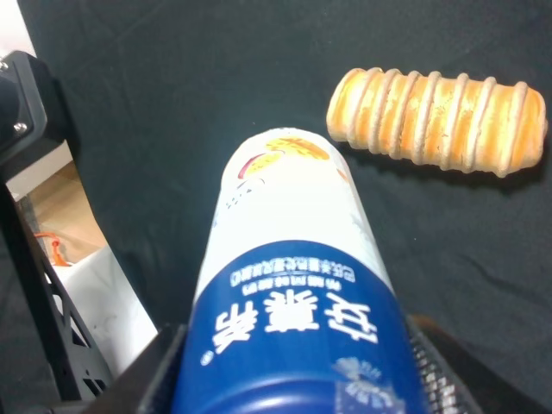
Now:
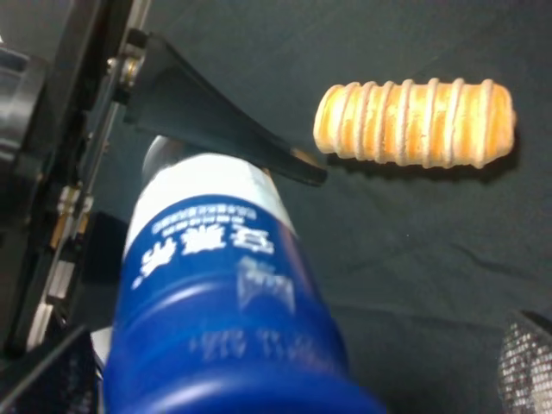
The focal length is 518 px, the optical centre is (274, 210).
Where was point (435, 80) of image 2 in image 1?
[464, 76]
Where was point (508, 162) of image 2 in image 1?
[532, 174]
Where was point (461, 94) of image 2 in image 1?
[492, 94]
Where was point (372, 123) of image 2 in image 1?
[390, 115]
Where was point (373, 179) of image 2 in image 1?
[386, 175]
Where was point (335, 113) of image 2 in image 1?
[353, 99]
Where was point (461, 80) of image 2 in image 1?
[493, 79]
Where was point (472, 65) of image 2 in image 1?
[505, 63]
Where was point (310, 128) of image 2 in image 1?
[323, 113]
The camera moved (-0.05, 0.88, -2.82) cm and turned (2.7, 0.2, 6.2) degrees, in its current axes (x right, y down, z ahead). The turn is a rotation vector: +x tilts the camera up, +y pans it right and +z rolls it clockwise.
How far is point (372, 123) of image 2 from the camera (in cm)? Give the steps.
Match in image 1: (390, 115)
Lens distortion: small
With the camera's turn undone = (390, 115) rotated by (-2.7, -0.2, -6.2) degrees = (378, 128)
Shift in x = 378 − 372 = 6 px, too small to triangulate
Estimated depth ≈ 39.0 cm
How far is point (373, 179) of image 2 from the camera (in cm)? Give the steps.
Match in image 1: (386, 175)
Lens distortion: small
With the camera's turn undone = (386, 175) rotated by (-2.7, -0.2, -6.2) degrees = (381, 188)
Shift in y = 188 − 179 = 9 px, too small to triangulate
Estimated depth ≈ 41.9 cm
